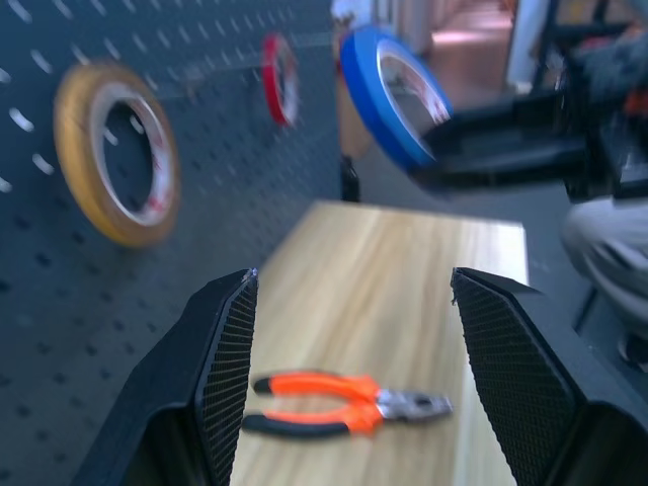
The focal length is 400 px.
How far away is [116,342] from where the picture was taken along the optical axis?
267 mm

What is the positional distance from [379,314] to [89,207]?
26.9 centimetres

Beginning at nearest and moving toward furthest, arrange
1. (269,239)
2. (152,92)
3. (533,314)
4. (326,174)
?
1. (533,314)
2. (152,92)
3. (269,239)
4. (326,174)

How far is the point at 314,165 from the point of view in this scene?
537 millimetres

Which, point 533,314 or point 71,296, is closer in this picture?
point 533,314

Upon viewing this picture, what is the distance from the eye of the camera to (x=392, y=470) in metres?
0.27

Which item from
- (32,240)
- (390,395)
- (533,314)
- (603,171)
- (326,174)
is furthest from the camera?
(326,174)

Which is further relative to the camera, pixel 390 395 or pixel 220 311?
pixel 390 395

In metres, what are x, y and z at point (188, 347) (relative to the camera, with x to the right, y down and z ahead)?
(-0.023, 0.018, 0.068)

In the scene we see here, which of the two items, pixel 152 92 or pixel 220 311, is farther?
pixel 152 92

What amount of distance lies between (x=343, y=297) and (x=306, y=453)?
6.41 inches

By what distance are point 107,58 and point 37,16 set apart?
0.04m

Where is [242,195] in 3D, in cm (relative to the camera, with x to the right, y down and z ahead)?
(-7.8, -4.7, 38.3)

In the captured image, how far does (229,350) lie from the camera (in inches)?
3.00

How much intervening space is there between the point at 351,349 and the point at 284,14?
33.5 cm

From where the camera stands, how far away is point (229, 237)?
14.76 inches

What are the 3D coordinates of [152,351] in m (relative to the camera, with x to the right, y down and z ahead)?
(-0.030, 0.019, 0.069)

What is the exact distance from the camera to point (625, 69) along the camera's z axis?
17.3cm

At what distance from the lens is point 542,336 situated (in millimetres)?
68

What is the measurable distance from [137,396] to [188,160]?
0.878 feet

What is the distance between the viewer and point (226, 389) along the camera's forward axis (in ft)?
0.24

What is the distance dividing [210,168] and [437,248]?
0.27 meters

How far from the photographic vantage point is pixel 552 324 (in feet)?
0.23
